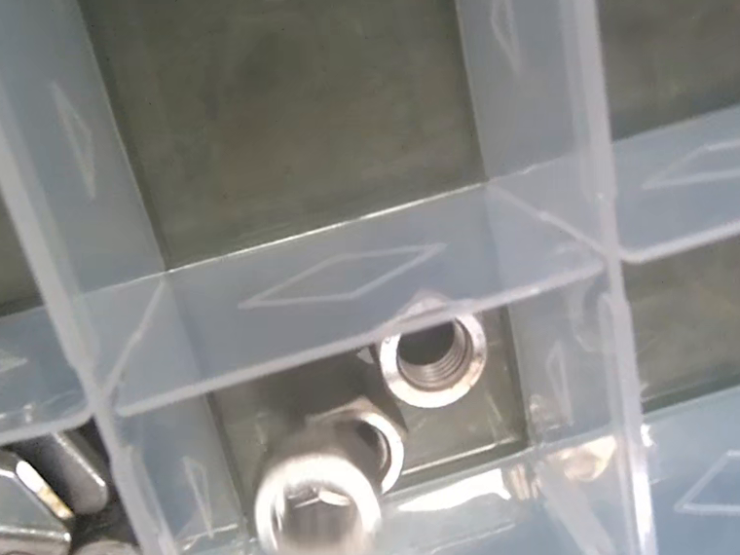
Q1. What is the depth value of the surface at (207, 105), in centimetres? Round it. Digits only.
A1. 13

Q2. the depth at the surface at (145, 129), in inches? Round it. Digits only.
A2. 5

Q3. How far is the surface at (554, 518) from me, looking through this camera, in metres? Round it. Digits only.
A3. 0.14

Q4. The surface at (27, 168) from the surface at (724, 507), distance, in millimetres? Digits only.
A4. 135

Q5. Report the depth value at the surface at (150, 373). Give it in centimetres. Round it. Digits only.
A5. 9

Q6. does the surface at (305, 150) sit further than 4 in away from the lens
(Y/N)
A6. Y

